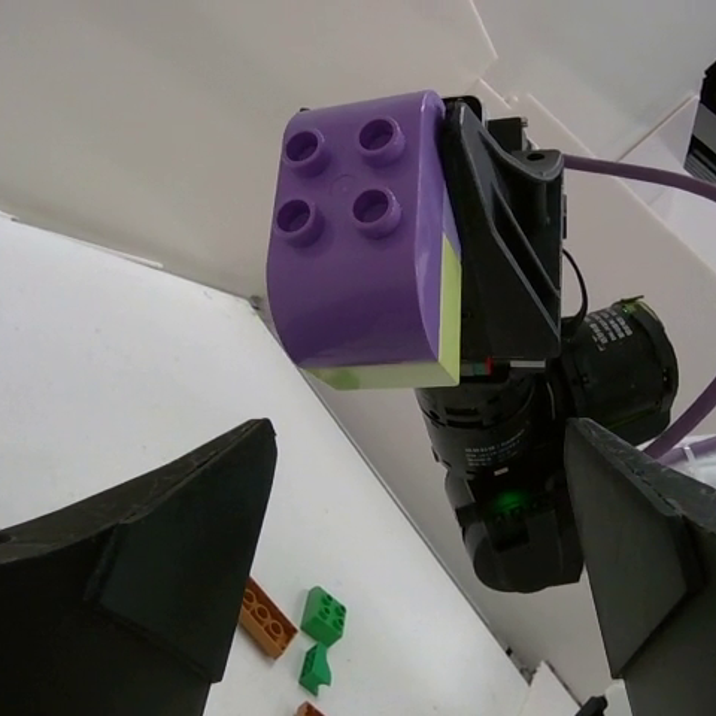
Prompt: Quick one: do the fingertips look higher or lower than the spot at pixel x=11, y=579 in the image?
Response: higher

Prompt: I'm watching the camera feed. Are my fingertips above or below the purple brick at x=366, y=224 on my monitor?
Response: below

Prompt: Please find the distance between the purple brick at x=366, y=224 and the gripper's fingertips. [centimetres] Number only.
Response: 6.2

